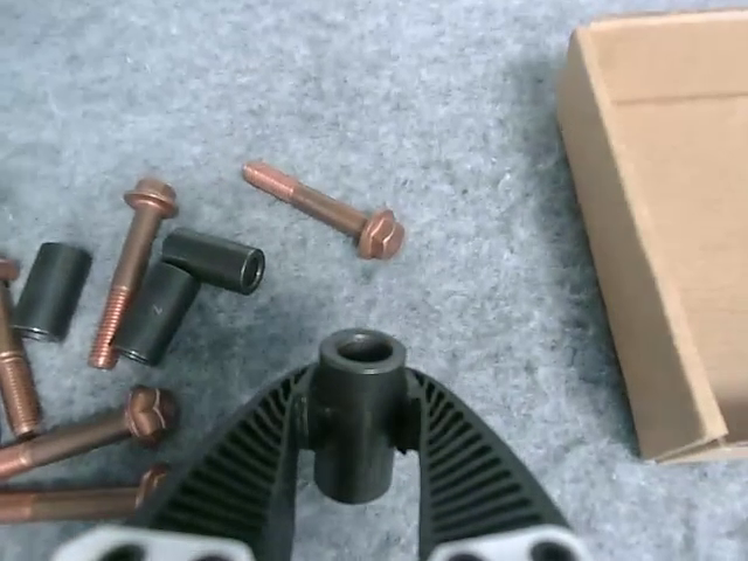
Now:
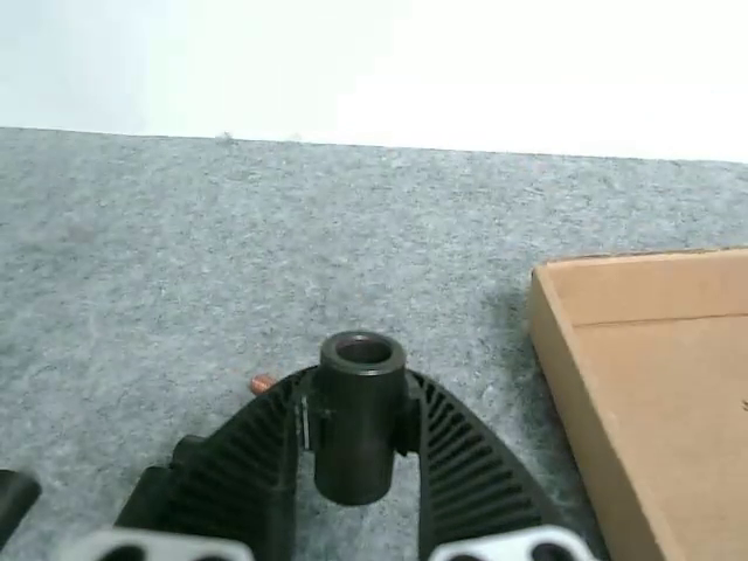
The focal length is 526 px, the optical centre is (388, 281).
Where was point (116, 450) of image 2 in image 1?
[110, 243]
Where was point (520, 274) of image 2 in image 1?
[551, 36]
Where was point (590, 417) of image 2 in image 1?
[620, 212]
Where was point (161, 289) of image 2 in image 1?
[126, 56]
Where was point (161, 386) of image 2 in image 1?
[145, 173]
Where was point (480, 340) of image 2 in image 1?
[499, 120]
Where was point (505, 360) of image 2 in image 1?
[525, 143]
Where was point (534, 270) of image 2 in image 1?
[574, 32]
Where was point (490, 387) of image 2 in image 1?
[507, 175]
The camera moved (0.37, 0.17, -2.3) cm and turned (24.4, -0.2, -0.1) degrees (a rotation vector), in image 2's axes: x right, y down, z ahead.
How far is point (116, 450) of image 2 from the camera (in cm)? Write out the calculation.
Match in image 1: (110, 243)
Lens distortion: small
Corrected for the turn = (110, 243) rotated by (-24.4, 0.2, 0.1) degrees = (95, 475)
Shift in y = 475 - 450 = 25 px
Pixels from centre = 475 - 281 = 194 px
Depth = (focal length * move down - pixels from centre * move ahead) / shift = (526 * 0.17 - 194 * (-2.3)) / 25 = (89.42 - (-446.2)) / 25 = 535.62 / 25 = 21.4 cm
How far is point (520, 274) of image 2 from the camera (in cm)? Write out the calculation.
Match in image 1: (551, 36)
Lens distortion: small
Corrected for the turn = (551, 36) rotated by (-24.4, 0.2, 0.1) degrees = (538, 276)
Shift in x = 538 - 520 = 18 px
Pixels from centre = 538 - 388 = 150 px
Depth = (focal length * move right - pixels from centre * move ahead) / shift = (526 * 0.37 - 150 * (-2.3)) / 18 = (194.62 - (-345)) / 18 = 539.62 / 18 = 30.0 cm
